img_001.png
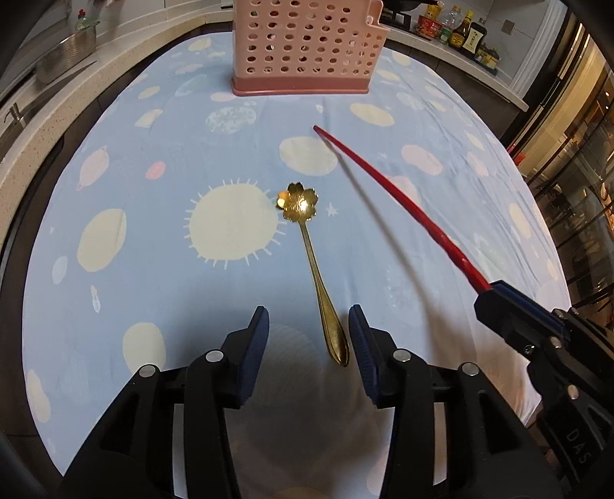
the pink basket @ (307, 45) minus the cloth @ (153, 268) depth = 2.2 inches.
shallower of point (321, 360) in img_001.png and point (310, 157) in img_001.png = Point (321, 360) in img_001.png.
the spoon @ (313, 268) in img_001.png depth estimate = 5.7 inches.
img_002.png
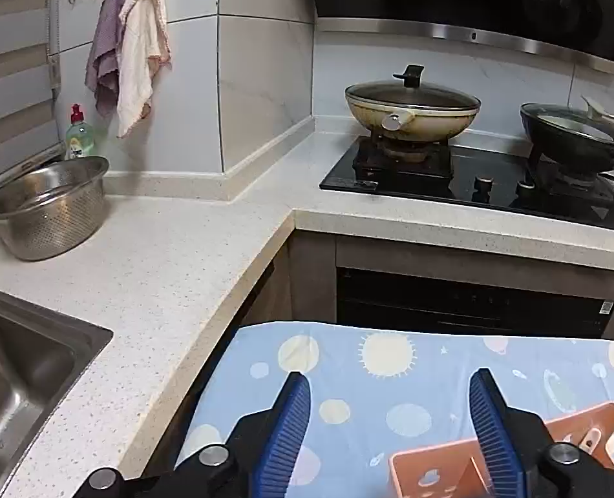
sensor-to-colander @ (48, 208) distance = 22.5 inches.
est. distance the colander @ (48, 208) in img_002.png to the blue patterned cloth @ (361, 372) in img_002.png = 22.3 inches.
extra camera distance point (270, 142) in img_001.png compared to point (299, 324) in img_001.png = 2.4 inches.
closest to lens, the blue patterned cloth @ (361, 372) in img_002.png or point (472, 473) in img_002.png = Point (472, 473) in img_002.png.
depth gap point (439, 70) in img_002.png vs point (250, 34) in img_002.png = 12.2 inches.
